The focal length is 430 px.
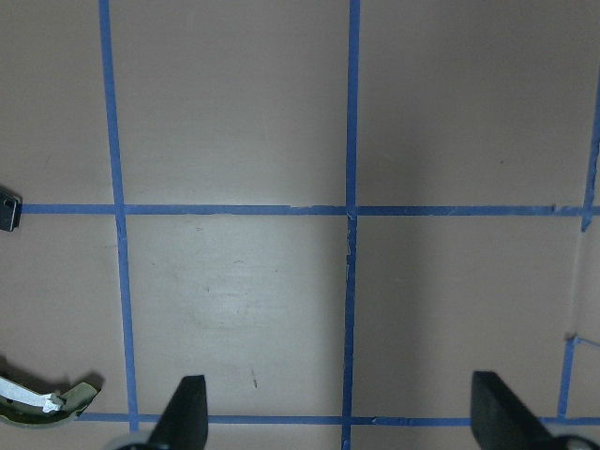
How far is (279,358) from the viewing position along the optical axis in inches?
18.76

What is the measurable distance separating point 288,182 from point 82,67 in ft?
0.75

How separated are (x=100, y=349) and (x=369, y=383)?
299mm

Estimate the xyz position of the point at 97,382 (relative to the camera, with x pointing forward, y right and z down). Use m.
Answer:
(0.483, -0.230, 0.176)

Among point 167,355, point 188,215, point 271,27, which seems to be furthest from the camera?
point 167,355

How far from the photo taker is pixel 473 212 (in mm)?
446

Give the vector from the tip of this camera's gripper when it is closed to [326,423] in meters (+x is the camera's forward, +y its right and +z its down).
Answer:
(0.329, 0.014, 0.166)

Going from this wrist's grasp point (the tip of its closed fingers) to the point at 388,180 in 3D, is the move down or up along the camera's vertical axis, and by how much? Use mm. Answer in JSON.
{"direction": "up", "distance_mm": 103}

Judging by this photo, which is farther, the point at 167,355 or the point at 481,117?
the point at 167,355

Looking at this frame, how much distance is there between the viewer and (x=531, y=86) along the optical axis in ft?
1.39

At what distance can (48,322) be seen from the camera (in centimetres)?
47.1

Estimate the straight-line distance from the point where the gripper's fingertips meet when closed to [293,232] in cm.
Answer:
29.5

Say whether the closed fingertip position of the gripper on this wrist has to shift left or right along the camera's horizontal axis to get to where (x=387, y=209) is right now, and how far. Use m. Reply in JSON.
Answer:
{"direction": "right", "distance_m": 0.074}

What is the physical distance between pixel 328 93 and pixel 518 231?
24.1cm

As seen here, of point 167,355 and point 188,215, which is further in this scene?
point 167,355

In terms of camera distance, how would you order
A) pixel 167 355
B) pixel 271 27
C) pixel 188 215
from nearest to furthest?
pixel 271 27 → pixel 188 215 → pixel 167 355

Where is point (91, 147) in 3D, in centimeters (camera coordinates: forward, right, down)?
(43.6, -21.4, -7.7)

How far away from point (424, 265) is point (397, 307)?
54mm

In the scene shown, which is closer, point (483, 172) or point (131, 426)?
point (483, 172)

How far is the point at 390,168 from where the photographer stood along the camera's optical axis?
0.44 meters

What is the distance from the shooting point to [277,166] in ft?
1.44

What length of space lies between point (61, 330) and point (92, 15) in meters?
0.33

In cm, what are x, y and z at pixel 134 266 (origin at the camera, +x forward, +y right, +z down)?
(45.8, -17.9, 4.5)

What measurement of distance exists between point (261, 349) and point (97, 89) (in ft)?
1.03

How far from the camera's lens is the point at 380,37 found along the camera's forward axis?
0.41 metres

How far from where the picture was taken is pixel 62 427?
494mm

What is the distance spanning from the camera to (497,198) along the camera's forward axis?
0.44m
